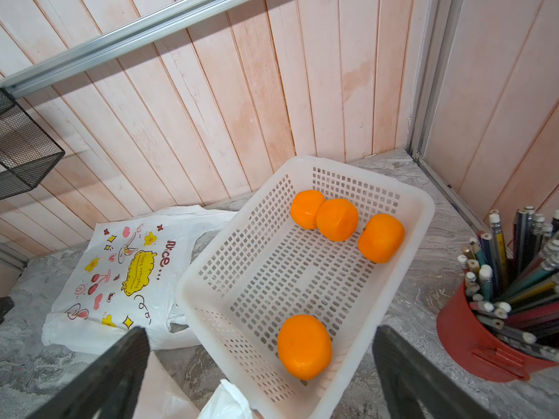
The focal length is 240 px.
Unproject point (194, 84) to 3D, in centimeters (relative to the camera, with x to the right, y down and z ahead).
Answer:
(-17.3, -23.5, 45.6)

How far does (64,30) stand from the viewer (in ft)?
1.21

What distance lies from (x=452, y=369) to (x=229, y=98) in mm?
548

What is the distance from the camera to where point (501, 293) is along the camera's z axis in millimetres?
259

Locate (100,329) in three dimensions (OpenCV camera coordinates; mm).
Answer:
(-361, 225, 446)

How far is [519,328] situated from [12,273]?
111.2cm

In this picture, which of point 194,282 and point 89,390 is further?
point 194,282

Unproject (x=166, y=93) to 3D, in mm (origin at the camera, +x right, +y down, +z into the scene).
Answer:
(-232, -222, 459)

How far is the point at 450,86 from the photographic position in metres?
0.46

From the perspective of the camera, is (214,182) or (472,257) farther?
(214,182)

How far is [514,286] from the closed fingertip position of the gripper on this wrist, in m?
0.27

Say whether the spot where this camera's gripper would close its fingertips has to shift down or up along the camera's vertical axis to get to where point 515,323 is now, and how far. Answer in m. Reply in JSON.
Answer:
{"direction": "down", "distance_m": 0.051}

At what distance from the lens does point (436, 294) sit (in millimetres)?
374

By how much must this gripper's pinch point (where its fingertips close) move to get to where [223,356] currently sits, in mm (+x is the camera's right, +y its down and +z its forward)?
(-64, 119, 189)

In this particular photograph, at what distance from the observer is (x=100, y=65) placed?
0.41 m

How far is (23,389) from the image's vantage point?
0.43 metres

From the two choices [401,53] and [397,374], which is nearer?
[397,374]

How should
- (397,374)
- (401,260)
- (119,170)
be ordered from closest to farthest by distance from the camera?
(397,374)
(401,260)
(119,170)

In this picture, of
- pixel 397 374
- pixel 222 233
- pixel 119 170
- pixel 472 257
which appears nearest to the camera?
pixel 397 374

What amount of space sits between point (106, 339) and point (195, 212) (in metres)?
0.30

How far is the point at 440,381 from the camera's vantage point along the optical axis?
0.07 m

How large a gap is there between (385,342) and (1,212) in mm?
960

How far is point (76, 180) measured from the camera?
1.818ft

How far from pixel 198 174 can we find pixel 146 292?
28.4 centimetres

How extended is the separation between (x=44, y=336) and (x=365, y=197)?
70.2cm

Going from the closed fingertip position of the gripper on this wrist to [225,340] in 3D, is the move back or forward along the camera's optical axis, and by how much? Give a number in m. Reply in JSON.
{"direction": "forward", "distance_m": 0.228}

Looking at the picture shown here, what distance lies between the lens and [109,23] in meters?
0.37
